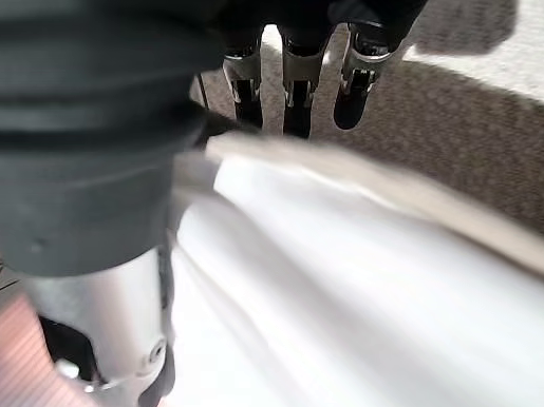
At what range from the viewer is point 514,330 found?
0.292 feet

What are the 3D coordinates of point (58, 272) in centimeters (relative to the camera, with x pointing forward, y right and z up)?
(6.4, -4.3, -1.4)

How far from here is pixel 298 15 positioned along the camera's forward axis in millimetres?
89

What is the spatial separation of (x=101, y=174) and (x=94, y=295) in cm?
2.8

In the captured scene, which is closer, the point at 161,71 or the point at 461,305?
the point at 161,71

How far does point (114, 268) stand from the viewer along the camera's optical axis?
6.7 centimetres

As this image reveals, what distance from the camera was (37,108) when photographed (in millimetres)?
49

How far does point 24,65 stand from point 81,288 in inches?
1.65

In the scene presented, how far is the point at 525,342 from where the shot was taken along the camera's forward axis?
0.290ft

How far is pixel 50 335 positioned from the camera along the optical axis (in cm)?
7.1

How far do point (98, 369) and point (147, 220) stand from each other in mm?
41

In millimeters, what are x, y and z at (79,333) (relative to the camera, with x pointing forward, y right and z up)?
(70, -42, -29)

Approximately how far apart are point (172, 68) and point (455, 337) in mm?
95

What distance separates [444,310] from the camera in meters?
0.092

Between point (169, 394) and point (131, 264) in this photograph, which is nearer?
point (131, 264)

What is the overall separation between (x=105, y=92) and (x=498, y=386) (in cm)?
11.2

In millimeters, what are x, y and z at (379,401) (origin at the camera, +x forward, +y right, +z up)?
(87, 28, -52)

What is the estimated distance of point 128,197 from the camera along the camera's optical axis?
0.201ft

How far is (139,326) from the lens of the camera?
77 millimetres

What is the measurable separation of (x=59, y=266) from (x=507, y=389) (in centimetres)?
11.1

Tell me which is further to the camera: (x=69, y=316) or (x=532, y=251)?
(x=532, y=251)
